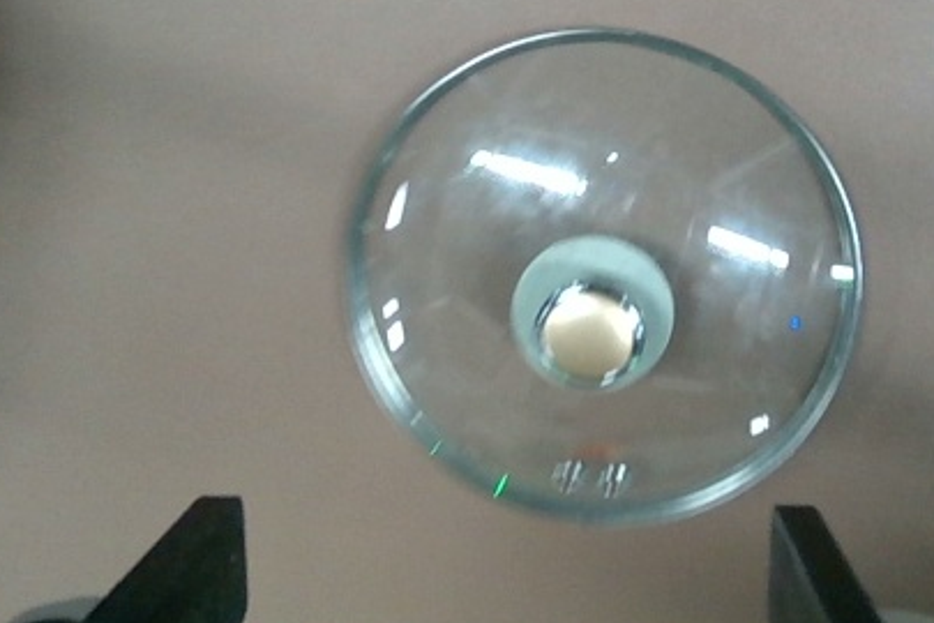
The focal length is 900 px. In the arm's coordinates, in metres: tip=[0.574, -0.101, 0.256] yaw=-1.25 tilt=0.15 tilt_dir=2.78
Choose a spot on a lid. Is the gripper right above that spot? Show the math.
Lid: at (720, 181)
Spot straight below the gripper: (589, 258)
Error right in the image ≈ 0.058 m
Error up in the image ≈ 0.027 m
Image right, in the arm's axes = (cos(yaw), sin(yaw)) = (cos(-1.25), sin(-1.25)) = (0.315, -0.949)
Image up, in the arm's axes = (-sin(yaw), cos(yaw)) = (0.949, 0.315)
Move = error right × image right + error up × image up = 0.058 × (0.315, -0.949) + 0.027 × (0.949, 0.315) = (0.044, -0.047) m
Goal = tip + move = (0.574, -0.101) + (0.044, -0.047) = (0.618, -0.148) m
Length of the move = √(0.044² + (-0.047)²) = 0.064 m
Lined up (within 0.02 m)? 0.064 ≥ 0.02, so no
